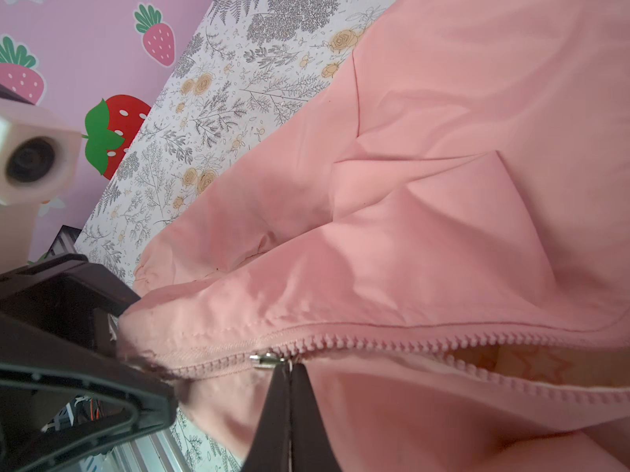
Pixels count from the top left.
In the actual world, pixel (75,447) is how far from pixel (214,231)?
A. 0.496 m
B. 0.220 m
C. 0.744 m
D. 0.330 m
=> B
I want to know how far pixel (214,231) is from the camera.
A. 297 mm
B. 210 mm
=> A
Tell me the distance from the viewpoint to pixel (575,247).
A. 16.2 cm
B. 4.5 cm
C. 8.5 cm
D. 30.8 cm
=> A
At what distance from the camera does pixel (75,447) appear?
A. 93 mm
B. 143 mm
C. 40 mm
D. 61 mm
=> A
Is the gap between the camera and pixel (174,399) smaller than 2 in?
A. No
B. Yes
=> A
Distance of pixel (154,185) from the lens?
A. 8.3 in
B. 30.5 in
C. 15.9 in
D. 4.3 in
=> C
